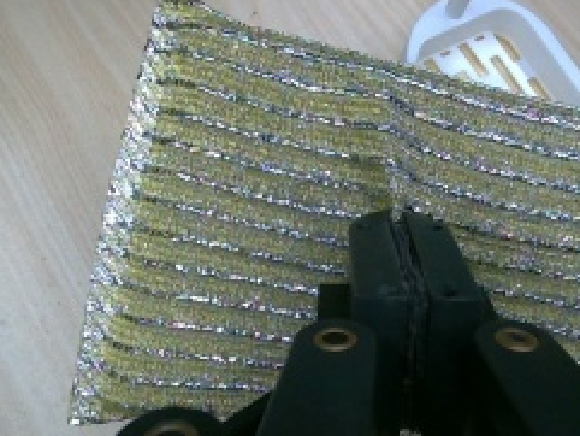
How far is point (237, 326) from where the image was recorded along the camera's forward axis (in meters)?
0.12

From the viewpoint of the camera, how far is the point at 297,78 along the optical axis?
12.1 centimetres

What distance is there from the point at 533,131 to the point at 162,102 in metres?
0.09

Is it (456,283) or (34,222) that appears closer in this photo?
(456,283)

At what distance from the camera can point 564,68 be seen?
198mm

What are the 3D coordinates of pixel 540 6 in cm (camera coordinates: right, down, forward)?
(11.8, -10.0, 23.5)

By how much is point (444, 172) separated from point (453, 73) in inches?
4.17

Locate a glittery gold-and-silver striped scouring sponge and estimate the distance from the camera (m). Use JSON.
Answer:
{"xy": [321, 189], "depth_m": 0.121}

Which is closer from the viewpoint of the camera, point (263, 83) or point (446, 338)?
point (446, 338)

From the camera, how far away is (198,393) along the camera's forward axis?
11.6cm

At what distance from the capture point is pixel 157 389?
115 mm

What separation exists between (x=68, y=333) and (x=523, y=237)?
0.504ft

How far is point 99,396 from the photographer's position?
0.11 metres

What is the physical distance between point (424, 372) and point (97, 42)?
20.1 centimetres

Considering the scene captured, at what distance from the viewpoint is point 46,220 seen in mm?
201

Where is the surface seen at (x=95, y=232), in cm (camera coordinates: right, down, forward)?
(-7.0, 0.5, 20.0)

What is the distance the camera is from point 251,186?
0.12 metres

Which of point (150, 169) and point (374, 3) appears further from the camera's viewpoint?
point (374, 3)
